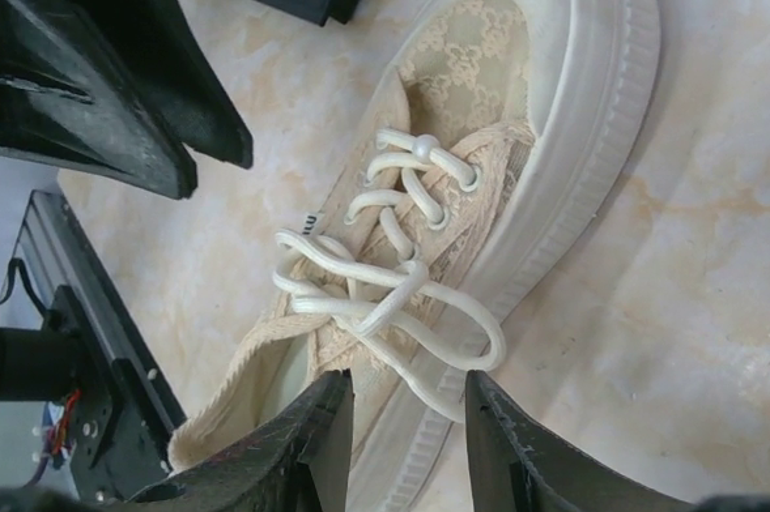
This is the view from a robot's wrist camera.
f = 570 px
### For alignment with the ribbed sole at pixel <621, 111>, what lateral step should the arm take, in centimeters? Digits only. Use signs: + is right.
6.9

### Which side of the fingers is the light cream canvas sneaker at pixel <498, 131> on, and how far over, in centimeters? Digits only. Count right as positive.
2.9

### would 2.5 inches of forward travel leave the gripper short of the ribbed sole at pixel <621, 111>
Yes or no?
yes

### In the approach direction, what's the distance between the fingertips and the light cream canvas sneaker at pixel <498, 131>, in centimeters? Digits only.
7.4

